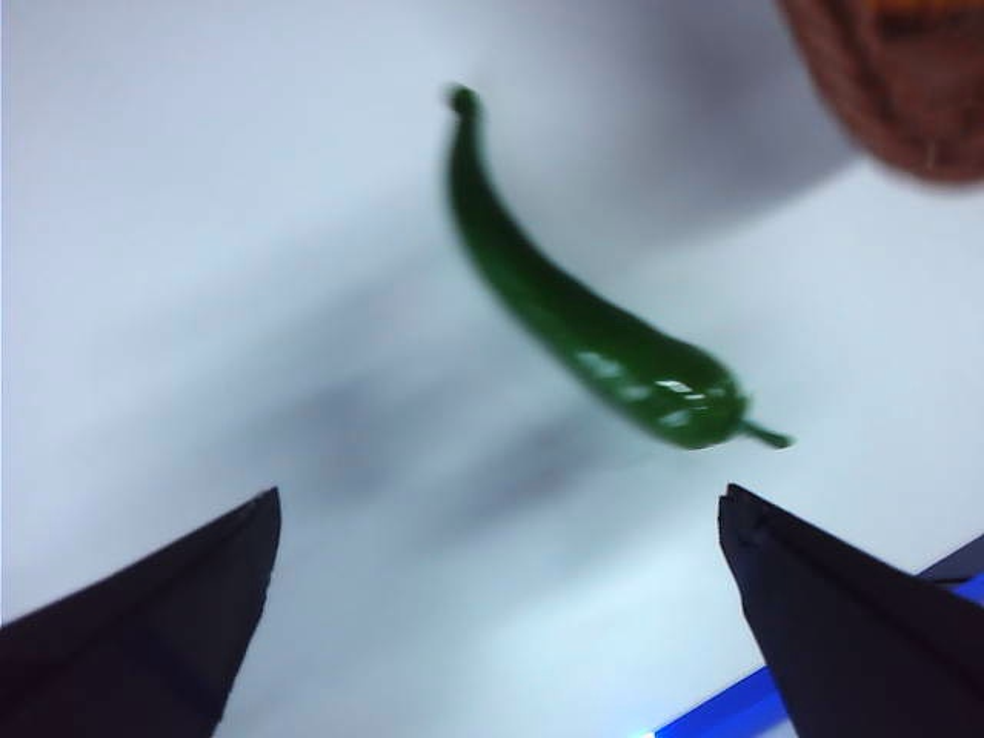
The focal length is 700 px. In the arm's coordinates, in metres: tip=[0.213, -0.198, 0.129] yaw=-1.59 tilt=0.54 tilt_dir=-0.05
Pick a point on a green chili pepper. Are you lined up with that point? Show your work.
Green chili pepper: at (585, 315)
Spot straight below the gripper: (497, 504)
Error right in the image ≈ 0.028 m
Error up in the image ≈ 0.060 m
Image right, in the arm's axes = (cos(yaw), sin(yaw)) = (cos(-1.59), sin(-1.59)) = (-0.019, -1.000)
Image up, in the arm's axes = (-sin(yaw), cos(yaw)) = (1.000, -0.019)
Move = error right · image right + error up · image up = 0.028 · (-0.019, -1.000) + 0.060 · (1.000, -0.019) = (0.059, -0.029) m
New position = tip + move = (0.213, -0.198) + (0.059, -0.029) = (0.272, -0.227) m
Length of the move = √(0.059² + (-0.029)²) = 0.066 m
Lined up (within 0.02 m)? 0.066 ≥ 0.02, so no
